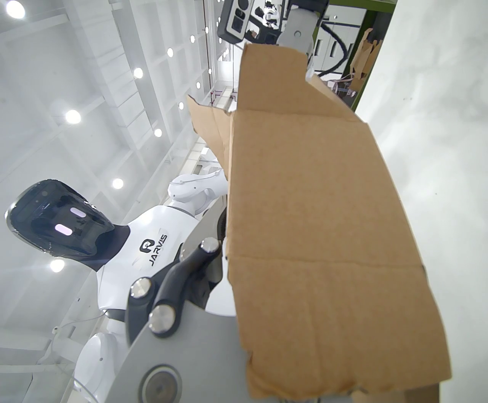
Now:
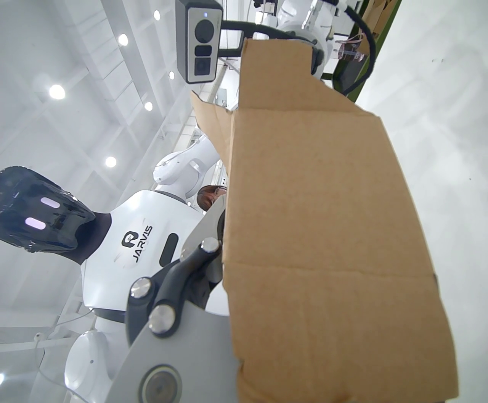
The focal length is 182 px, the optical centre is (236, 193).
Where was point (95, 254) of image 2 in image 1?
[113, 260]
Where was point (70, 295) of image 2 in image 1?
[64, 318]
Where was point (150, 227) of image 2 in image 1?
[165, 236]
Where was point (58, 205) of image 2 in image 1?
[84, 215]
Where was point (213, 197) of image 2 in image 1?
hidden
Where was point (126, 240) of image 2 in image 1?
[144, 246]
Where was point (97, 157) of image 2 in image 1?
[105, 179]
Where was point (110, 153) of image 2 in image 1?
[118, 175]
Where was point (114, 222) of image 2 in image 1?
[132, 231]
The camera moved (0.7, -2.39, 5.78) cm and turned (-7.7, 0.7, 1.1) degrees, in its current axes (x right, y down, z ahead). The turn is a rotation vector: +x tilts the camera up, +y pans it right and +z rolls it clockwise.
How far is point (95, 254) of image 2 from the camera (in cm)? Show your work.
In image 1: (113, 260)
Lens distortion: too large to triangulate
Depth: about 36.1 cm
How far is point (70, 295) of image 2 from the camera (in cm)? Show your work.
In image 1: (64, 318)
Lens distortion: too large to triangulate
Depth: about 381.5 cm
